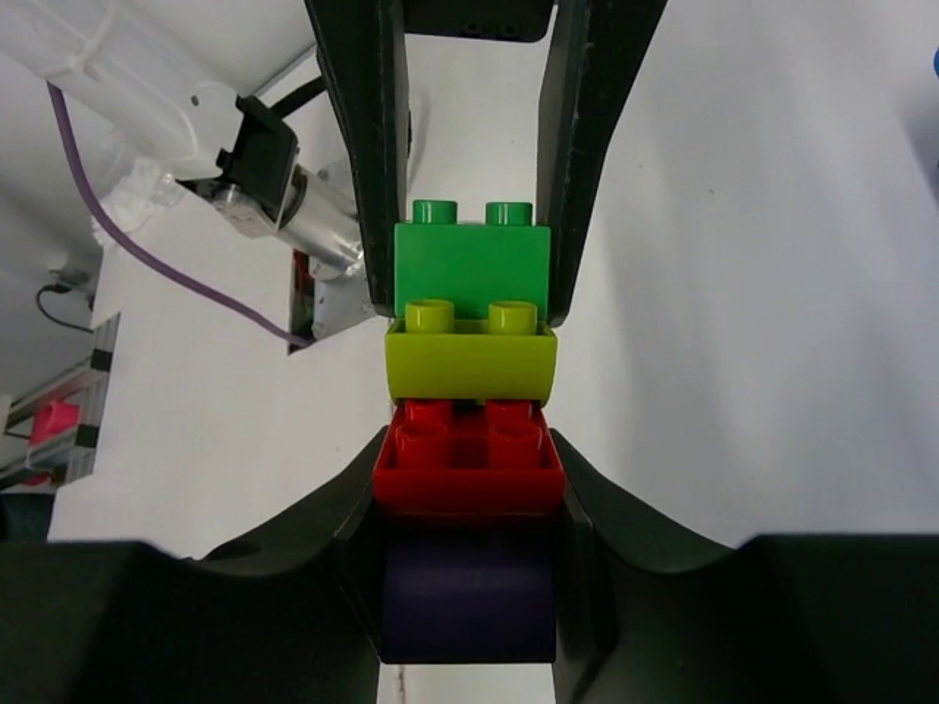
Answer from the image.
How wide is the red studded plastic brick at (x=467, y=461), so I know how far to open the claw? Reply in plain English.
Just about 3.2 centimetres.
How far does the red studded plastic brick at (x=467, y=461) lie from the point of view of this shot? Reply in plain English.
Looks like 10.4 centimetres.
